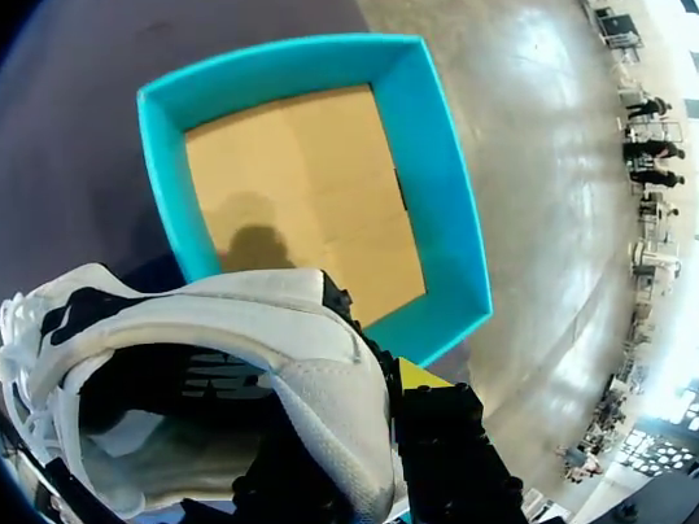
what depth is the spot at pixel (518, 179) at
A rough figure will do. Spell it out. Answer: One hundred sixty-six centimetres.
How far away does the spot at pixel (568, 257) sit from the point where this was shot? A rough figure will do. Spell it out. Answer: Two hundred eighteen centimetres.
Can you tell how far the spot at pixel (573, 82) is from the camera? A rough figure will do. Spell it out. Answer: One hundred ninety-seven centimetres.
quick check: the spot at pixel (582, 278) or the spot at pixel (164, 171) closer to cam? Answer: The spot at pixel (164, 171).
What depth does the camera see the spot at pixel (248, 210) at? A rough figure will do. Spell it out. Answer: Thirty-three centimetres.
